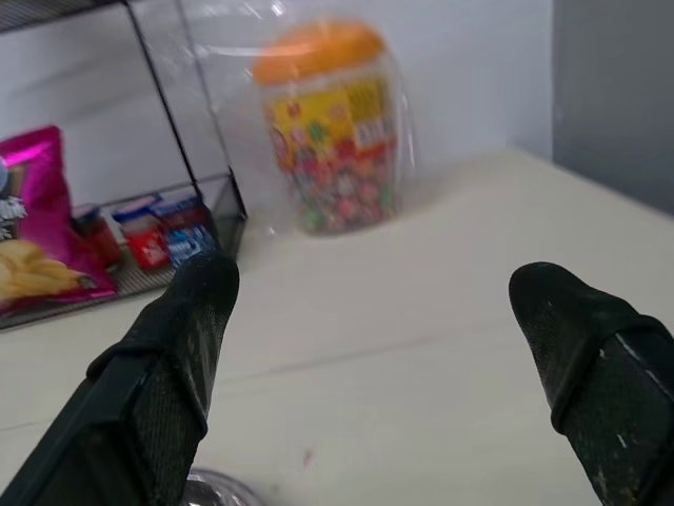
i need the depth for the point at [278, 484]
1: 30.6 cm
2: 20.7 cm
2: 20.7 cm
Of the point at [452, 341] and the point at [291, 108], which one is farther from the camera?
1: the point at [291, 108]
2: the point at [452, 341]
1: the point at [291, 108]
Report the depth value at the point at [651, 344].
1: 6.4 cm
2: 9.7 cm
1: 6.4 cm
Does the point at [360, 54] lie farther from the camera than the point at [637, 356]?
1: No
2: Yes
2: Yes
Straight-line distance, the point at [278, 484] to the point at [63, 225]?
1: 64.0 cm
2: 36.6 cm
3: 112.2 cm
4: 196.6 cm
2: 36.6 cm
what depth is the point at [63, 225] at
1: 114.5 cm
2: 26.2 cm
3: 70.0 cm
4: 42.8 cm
4: 42.8 cm
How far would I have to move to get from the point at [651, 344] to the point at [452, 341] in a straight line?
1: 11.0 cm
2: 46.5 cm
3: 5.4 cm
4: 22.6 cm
4: 22.6 cm
